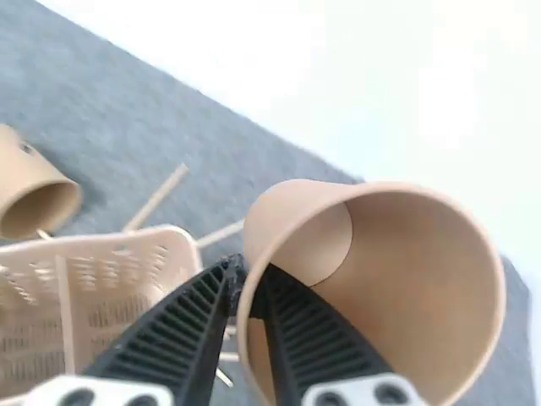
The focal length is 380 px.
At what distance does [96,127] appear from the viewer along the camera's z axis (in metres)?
0.425

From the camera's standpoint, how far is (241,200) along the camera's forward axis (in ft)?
1.514

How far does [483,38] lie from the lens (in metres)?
0.372

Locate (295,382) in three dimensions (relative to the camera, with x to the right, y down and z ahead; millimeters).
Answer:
(3, 39, 83)

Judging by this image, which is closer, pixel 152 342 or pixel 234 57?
pixel 152 342

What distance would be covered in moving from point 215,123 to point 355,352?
0.445m

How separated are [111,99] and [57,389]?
43.7 cm

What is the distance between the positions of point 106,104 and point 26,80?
82mm

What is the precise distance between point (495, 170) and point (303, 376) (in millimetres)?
498

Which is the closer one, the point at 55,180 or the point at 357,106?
the point at 55,180

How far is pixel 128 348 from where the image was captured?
87mm

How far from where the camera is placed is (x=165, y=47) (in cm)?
47.2

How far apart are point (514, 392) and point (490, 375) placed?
0.143 feet

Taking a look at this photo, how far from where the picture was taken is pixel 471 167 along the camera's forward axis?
49.9cm

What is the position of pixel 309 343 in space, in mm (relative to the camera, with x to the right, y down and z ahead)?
(7, 34, 94)

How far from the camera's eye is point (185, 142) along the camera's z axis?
1.527ft

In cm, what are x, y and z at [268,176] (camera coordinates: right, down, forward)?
(-1.4, -3.6, 49.6)

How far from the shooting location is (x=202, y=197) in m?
0.441

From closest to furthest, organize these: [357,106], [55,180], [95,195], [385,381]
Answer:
[385,381], [55,180], [95,195], [357,106]

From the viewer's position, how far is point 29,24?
0.449 m

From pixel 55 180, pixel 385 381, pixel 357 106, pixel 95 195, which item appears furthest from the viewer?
pixel 357 106

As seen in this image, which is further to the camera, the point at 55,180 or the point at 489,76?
the point at 489,76

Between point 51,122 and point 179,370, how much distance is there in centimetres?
40.9
